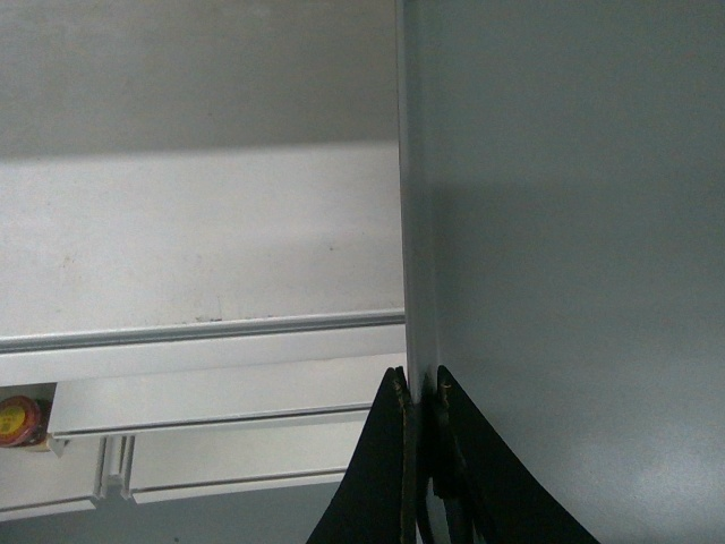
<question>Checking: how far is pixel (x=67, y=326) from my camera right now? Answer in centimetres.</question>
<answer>Around 25.2 centimetres.</answer>
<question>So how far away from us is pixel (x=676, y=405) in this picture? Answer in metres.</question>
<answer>Around 0.107 metres.</answer>
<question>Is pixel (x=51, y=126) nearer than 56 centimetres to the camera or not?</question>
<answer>yes</answer>
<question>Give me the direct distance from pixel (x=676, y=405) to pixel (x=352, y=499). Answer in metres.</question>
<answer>roughly 0.086 metres</answer>
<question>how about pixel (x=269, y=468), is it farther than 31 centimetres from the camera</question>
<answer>yes</answer>
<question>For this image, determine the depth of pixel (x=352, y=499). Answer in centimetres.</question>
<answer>It's about 6.4 centimetres away.</answer>
